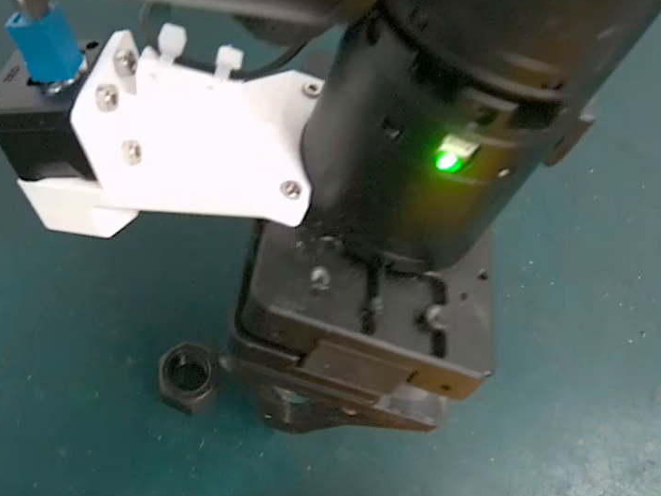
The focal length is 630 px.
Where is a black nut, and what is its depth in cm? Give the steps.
Location: (189, 364)
Edge pixels: (187, 343), (187, 413)
Apparent size = 413 - 343 = 70 px
True size ≈ 2.6 cm
Depth = focal length · true size / apparent size = 630 · 2.6 / 70 = 23.4 cm
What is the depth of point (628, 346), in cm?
28.1
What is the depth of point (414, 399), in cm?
19.0
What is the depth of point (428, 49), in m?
0.124
